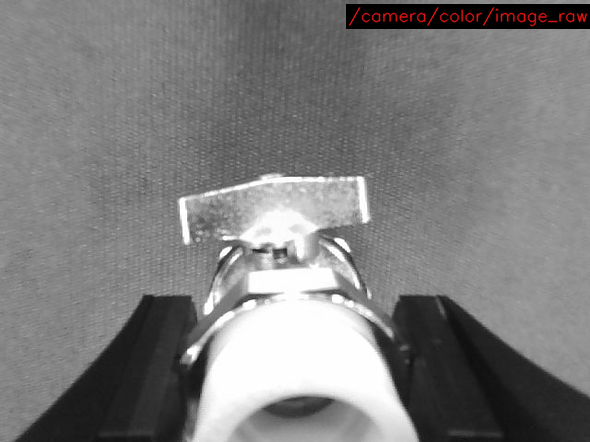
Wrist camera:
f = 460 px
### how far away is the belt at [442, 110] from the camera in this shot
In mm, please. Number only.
171

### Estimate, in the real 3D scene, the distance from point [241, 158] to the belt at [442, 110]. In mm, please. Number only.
77

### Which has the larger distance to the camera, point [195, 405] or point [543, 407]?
point [195, 405]

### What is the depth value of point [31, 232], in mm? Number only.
171

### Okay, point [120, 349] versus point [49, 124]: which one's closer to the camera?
point [120, 349]

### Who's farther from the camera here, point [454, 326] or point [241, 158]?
point [241, 158]

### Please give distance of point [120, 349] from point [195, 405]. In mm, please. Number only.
21

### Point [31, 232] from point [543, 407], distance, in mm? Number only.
171

